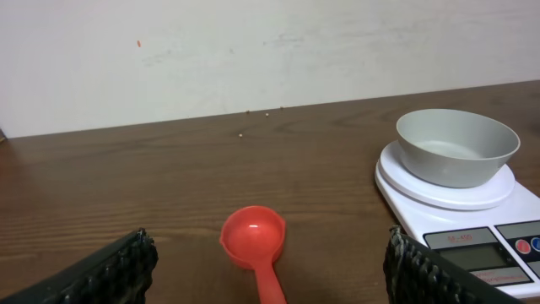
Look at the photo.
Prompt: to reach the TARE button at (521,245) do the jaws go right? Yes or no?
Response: Yes

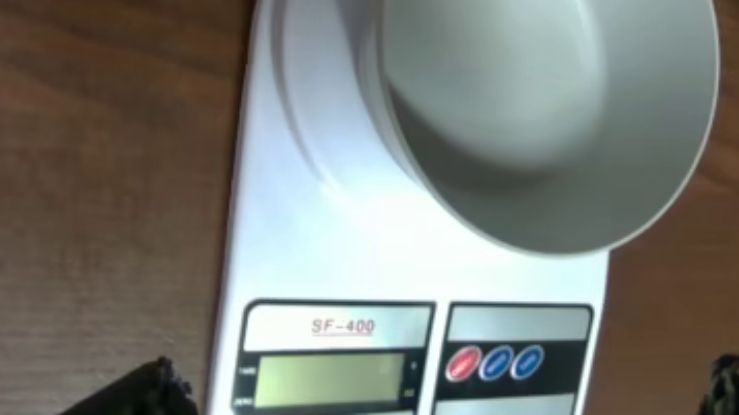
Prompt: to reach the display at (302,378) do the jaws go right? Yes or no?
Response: No

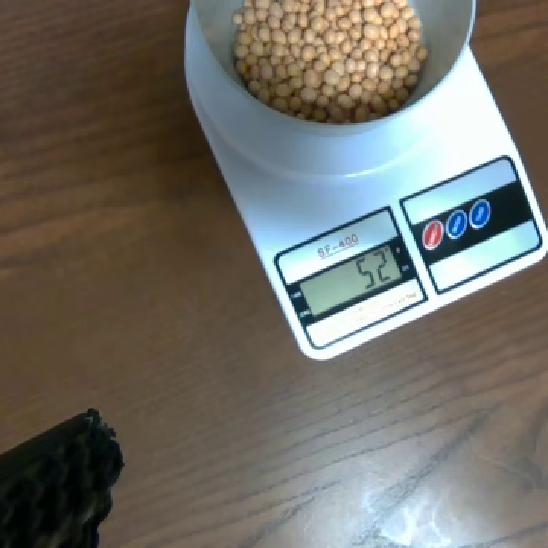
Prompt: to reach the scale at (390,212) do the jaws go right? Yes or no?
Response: Yes

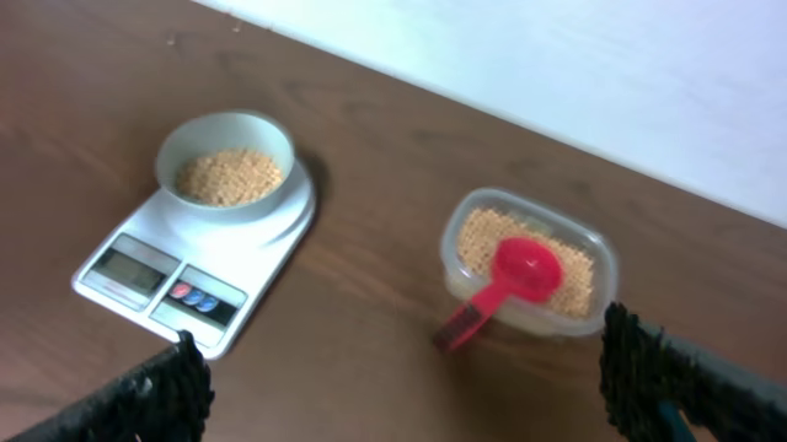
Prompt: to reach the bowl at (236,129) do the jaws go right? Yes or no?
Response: No

